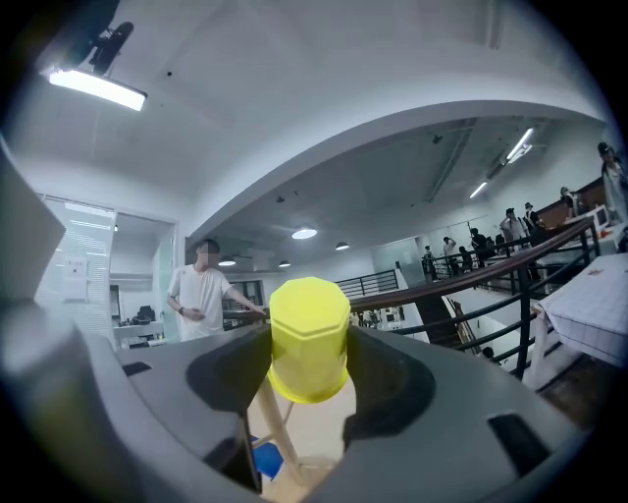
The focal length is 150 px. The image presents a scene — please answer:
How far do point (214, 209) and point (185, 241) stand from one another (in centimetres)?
101.7

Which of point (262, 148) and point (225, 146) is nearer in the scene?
point (262, 148)

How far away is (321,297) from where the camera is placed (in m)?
0.094

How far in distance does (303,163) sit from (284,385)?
1426 millimetres

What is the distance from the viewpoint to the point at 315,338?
7.6 cm

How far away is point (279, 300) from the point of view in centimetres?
9.2

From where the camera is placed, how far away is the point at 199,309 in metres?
1.027

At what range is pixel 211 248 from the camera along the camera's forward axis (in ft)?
3.933

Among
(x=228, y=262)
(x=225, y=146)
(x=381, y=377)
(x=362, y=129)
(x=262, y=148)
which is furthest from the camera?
(x=228, y=262)

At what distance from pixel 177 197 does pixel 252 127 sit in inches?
64.61

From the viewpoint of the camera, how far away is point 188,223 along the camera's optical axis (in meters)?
1.972

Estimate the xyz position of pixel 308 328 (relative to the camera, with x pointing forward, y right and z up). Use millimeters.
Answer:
(78, -2, -42)

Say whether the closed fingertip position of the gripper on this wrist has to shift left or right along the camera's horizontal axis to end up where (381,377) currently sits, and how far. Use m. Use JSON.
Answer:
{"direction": "right", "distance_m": 0.043}

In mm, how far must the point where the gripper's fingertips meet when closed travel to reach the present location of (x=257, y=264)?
5488

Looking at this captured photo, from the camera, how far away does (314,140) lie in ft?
3.406

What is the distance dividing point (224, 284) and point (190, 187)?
2139 mm

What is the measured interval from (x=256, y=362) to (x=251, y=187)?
1567mm

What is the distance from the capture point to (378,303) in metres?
0.784

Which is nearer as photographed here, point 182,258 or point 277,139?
point 277,139

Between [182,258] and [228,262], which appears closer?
[182,258]

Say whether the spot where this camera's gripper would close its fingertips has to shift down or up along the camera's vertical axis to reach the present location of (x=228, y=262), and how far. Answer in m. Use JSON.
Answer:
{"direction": "down", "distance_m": 0.248}

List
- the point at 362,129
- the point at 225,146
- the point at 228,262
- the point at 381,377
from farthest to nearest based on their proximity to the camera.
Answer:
the point at 228,262
the point at 225,146
the point at 362,129
the point at 381,377

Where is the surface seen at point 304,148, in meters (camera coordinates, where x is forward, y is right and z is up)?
(1.071, -0.056, 0.857)

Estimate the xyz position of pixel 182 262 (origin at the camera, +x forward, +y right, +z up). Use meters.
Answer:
(1.762, -1.895, -0.142)

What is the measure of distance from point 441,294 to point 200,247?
6.001 feet

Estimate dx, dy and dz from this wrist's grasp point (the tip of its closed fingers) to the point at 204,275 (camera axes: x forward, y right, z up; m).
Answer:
(1.044, -0.948, -0.148)

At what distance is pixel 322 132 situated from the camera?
101.6 cm
